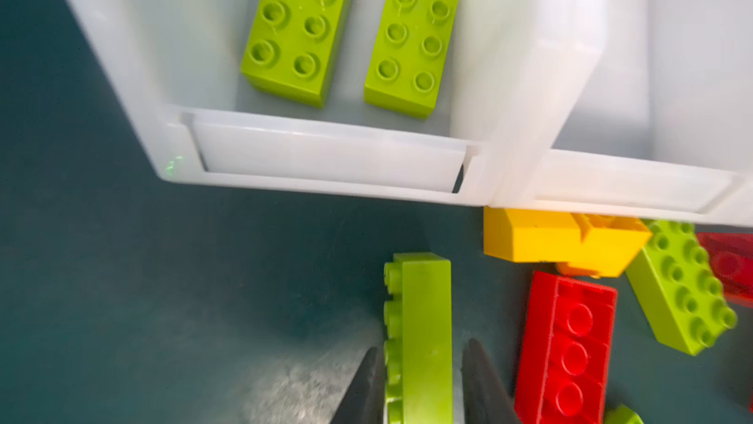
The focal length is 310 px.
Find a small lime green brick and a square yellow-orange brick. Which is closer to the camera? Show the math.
Small lime green brick: at (678, 289), depth ≈ 15.3 cm
Square yellow-orange brick: at (527, 235), depth ≈ 12.7 cm
Depths: 12.7 < 15.3
Answer: square yellow-orange brick
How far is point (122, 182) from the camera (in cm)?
12.6
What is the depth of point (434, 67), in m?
0.134
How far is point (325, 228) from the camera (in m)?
0.140
